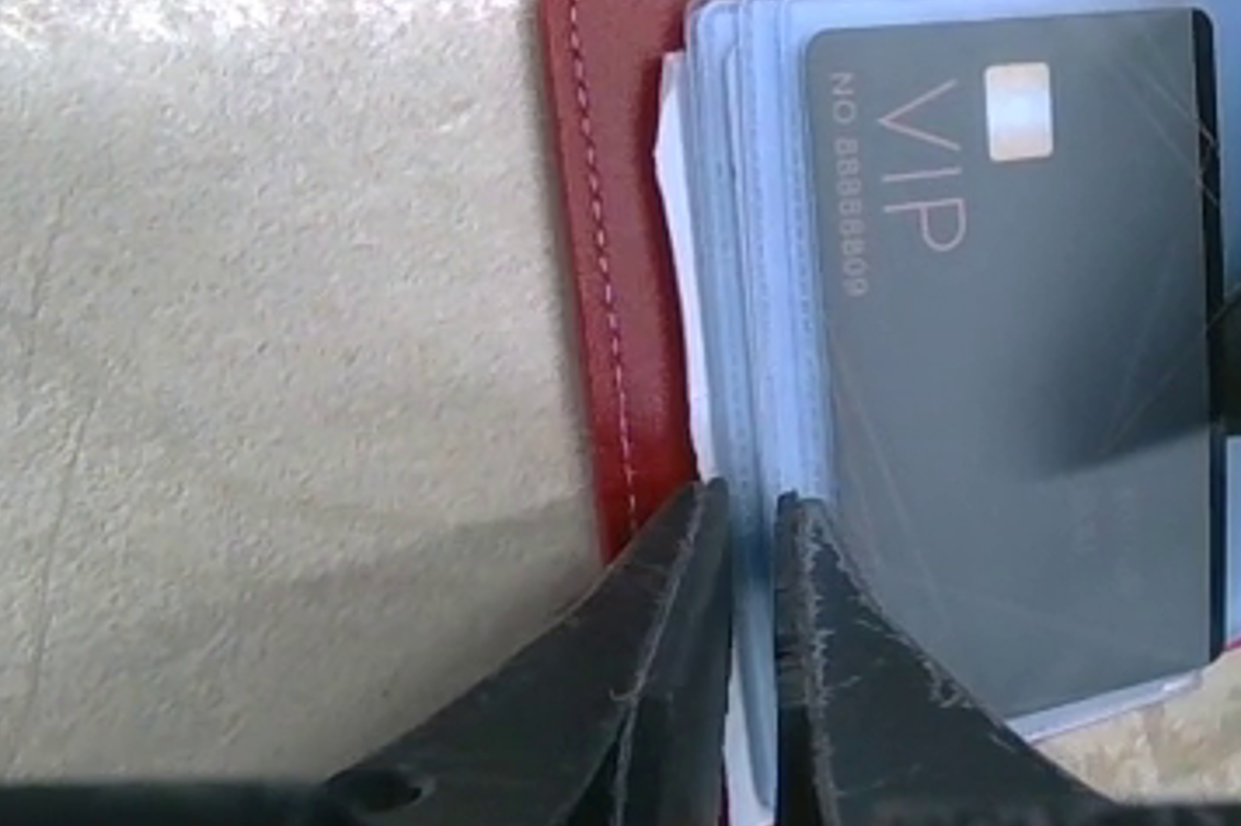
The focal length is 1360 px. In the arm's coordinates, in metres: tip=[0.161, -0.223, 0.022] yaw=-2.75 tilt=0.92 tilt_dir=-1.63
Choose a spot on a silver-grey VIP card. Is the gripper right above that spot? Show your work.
Silver-grey VIP card: pixel (1016, 182)
Spot straight below the gripper: (707, 505)
Gap right in the image ~ 0.033 m
Gap up in the image ~ 0.038 m
Image right, in the arm's axes = (cos(yaw), sin(yaw)) = (cos(-2.75), sin(-2.75)) = (-0.924, -0.382)
Image up, in the arm's axes = (-sin(yaw), cos(yaw)) = (0.382, -0.924)
Move = gap right * image right + gap up * image up = 0.033 * (-0.924, -0.382) + 0.038 * (0.382, -0.924) = (-0.016, -0.048) m
Target = tip + move = (0.161, -0.223) + (-0.016, -0.048) = (0.145, -0.271) m
Length of the move = sqrt((-0.016)**2 + (-0.048)**2) = 0.051 m
Lined up (within 0.02 m)? 0.051 >= 0.02, so no
